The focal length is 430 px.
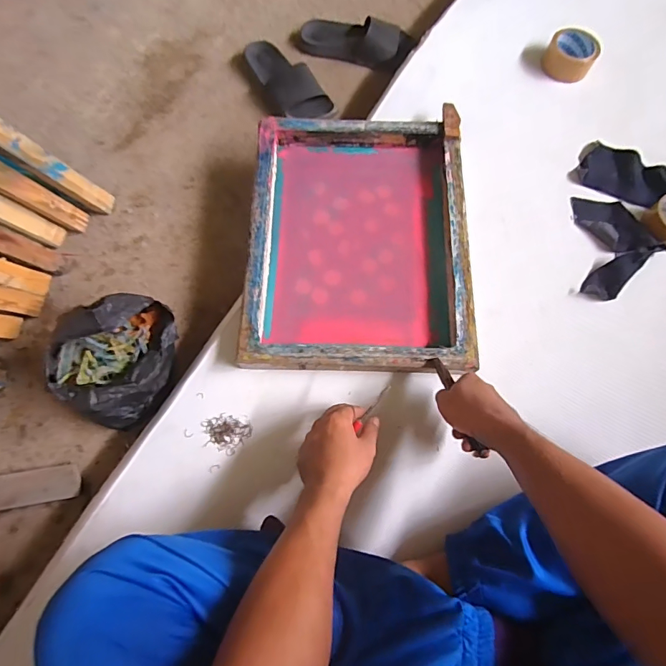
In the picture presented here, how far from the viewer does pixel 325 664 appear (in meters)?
0.363

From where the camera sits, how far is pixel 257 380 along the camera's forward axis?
0.650 metres

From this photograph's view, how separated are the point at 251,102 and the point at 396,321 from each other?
578mm

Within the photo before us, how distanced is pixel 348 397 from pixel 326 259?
0.234 metres

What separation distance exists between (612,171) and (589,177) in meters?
0.046

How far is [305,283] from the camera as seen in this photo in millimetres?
707

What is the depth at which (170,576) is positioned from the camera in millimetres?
407

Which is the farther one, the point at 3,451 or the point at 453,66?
the point at 453,66

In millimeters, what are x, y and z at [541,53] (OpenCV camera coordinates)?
(411, -552, 833)

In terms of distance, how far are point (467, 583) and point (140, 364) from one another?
19.96 inches

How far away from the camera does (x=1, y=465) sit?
0.679 m

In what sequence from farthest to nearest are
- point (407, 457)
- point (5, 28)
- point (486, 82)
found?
1. point (5, 28)
2. point (486, 82)
3. point (407, 457)

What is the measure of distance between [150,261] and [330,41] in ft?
2.065

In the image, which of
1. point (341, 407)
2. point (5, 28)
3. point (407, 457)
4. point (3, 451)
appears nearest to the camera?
point (341, 407)

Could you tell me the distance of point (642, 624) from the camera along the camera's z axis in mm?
309

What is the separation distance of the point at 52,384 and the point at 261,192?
1.389ft

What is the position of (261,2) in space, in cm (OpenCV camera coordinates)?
(-17.0, -78.0, 100.3)

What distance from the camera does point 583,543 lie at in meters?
0.360

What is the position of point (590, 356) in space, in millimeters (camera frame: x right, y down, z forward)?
(401, 37, 658)

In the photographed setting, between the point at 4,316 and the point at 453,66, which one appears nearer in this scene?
the point at 4,316

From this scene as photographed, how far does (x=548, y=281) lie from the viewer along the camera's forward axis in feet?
2.291

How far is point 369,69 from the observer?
0.911 m
